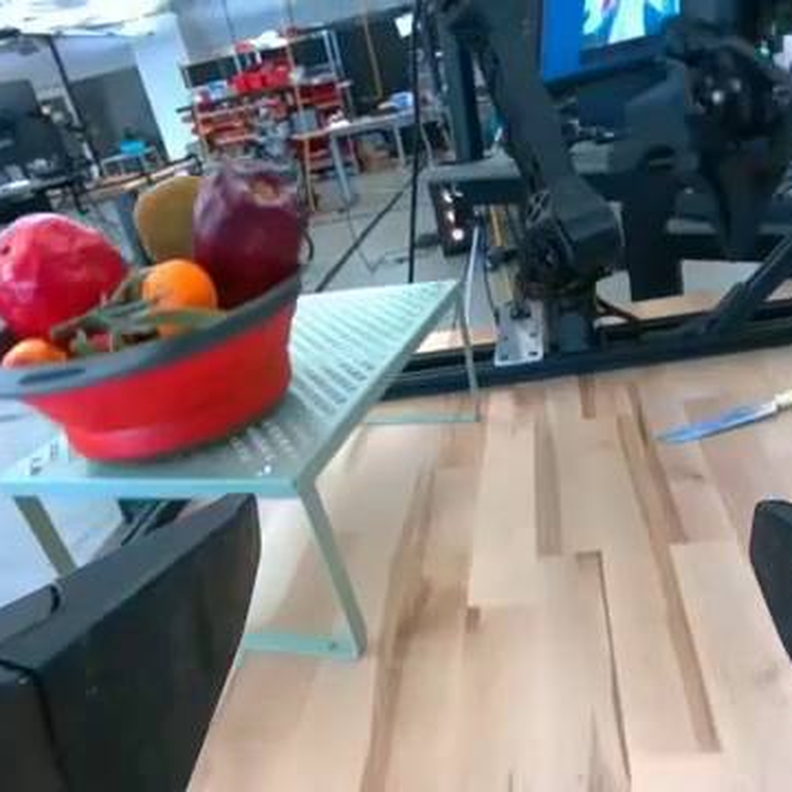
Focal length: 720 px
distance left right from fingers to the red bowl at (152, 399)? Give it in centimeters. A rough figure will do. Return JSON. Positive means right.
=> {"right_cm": -16}
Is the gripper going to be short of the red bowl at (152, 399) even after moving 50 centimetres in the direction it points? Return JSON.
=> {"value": false}
